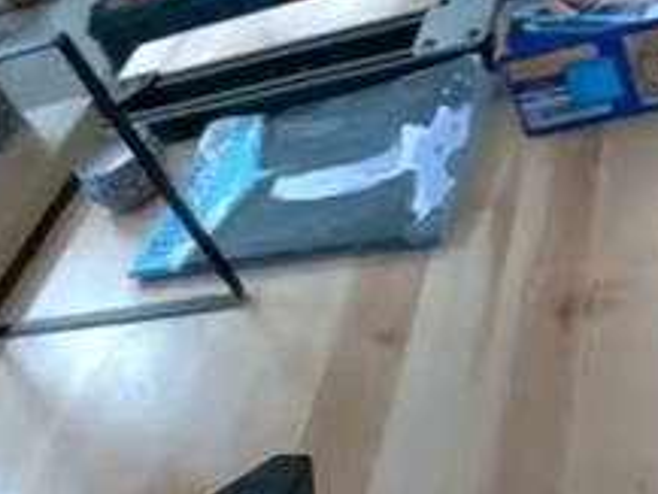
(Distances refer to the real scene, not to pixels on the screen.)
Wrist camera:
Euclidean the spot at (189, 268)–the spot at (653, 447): 32.8 centimeters
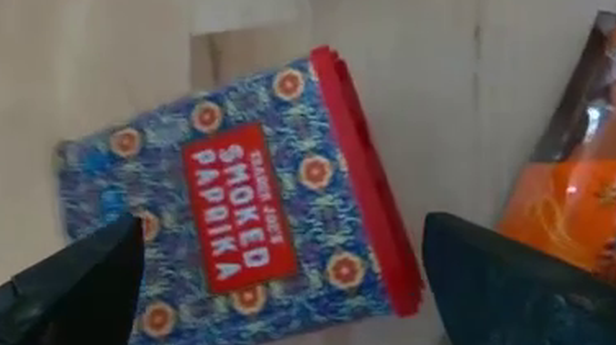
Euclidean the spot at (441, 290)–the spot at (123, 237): 5.9 centimeters
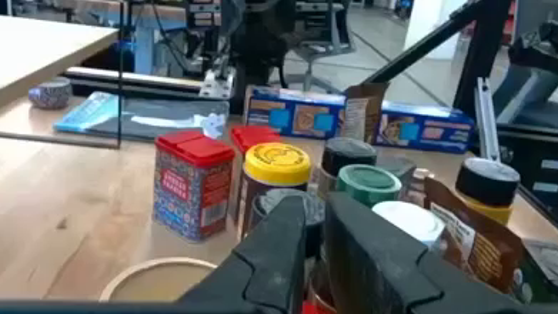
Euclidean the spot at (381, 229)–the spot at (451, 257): 22.6 centimeters
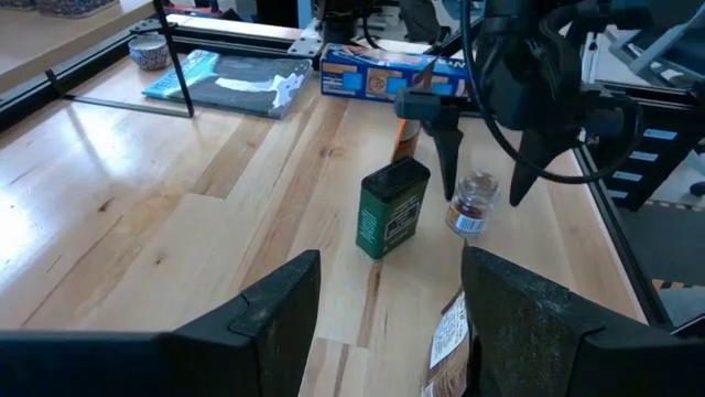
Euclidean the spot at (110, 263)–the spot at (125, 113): 26.6 centimeters
